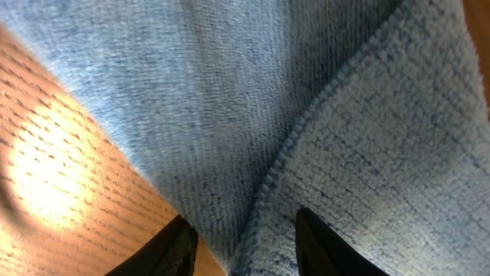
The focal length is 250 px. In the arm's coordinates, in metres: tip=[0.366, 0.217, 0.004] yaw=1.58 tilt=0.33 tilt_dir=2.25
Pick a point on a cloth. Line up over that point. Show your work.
Cloth: pixel (204, 77)
Going straight down, the gripper lands at: (241, 227)
Gap right in the image: about -0.012 m
Gap up in the image: about 0.056 m
Image right, in the arm's axes = (cos(yaw), sin(yaw)) = (cos(1.58), sin(1.58)) = (-0.009, 1.000)
Image up, in the arm's axes = (-sin(yaw), cos(yaw)) = (-1.000, -0.009)
Move = gap right * image right + gap up * image up = -0.012 * (-0.009, 1.000) + 0.056 * (-1.000, -0.009) = (-0.056, -0.013) m
Goal = tip + move = (0.366, 0.217) + (-0.056, -0.013) = (0.310, 0.204) m
Distance to move = sqrt((-0.056)^2 + (-0.013)^2) = 0.057 m
Lined up to begin with (within 0.02 m)? 0.057 >= 0.02, so no
